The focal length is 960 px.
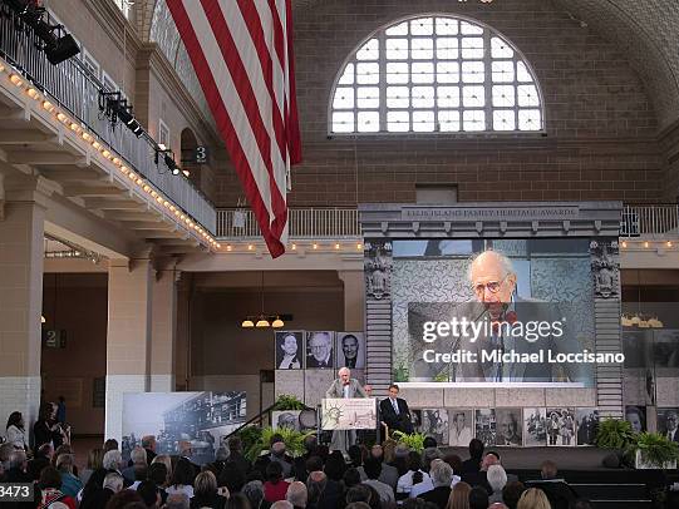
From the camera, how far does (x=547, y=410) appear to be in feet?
68.4

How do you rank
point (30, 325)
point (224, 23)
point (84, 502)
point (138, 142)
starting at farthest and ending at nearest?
point (138, 142) → point (30, 325) → point (84, 502) → point (224, 23)

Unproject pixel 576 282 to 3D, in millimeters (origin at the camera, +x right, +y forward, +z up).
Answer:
(5325, 21629, -634)

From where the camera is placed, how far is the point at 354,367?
78.6 feet

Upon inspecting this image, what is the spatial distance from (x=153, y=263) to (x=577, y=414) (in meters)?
11.1

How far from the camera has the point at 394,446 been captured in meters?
11.7

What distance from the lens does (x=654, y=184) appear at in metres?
32.8

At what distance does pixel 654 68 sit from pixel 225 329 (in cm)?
1688

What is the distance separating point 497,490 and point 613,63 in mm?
27481

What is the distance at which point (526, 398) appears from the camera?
21315 millimetres

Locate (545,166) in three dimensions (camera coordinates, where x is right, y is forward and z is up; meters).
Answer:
(7.04, 32.97, 3.03)

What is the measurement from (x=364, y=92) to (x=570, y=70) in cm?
713

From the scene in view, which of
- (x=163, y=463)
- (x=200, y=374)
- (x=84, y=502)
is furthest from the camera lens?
(x=200, y=374)

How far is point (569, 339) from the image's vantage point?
21457 mm

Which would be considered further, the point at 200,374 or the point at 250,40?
the point at 200,374

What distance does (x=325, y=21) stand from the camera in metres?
33.6

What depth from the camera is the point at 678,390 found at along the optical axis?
23.2 m

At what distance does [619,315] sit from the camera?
69.6 feet

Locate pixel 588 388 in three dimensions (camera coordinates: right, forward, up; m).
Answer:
(5.45, 21.14, -2.93)

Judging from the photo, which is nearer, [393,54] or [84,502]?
[84,502]

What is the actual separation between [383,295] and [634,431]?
6.36 metres

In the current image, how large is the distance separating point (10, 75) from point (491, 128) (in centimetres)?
2388

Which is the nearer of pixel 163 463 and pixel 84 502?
pixel 84 502
